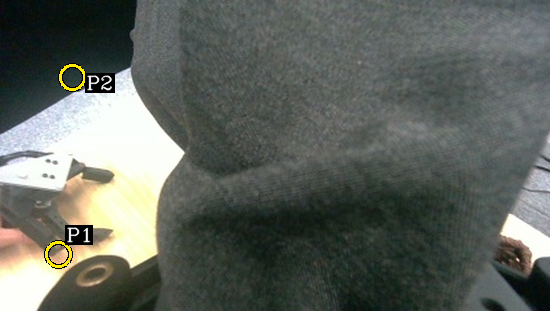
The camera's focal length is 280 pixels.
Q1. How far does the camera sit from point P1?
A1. Around 39.1 centimetres.

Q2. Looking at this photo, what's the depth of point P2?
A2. Around 113.9 centimetres.

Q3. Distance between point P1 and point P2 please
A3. Around 102.1 centimetres.

